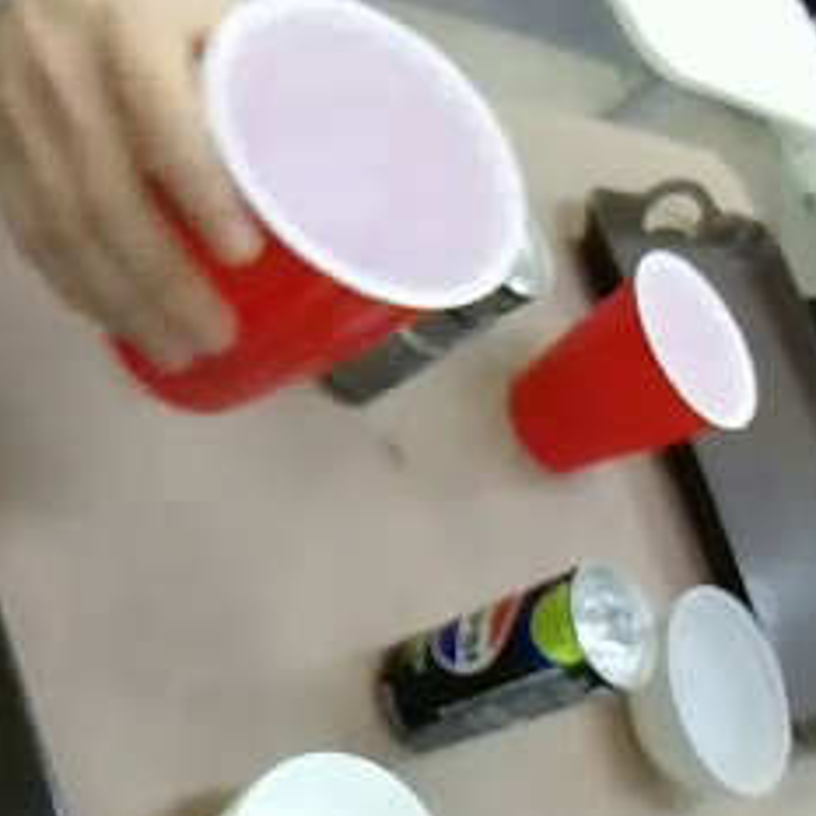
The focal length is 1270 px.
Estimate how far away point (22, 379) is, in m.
0.482
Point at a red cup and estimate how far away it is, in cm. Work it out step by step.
Pixel: (653, 372)
Endpoints: (579, 324), (686, 439)
Span in the image = √((686 − 579)² + (439 − 324)²) = 157 px
Physical span ≈ 7.9 cm
Depth = focal length × physical span ÷ span in the image = 1270 × 7.9 ÷ 157 = 63.9 cm
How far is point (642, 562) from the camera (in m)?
0.712
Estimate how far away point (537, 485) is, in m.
0.672
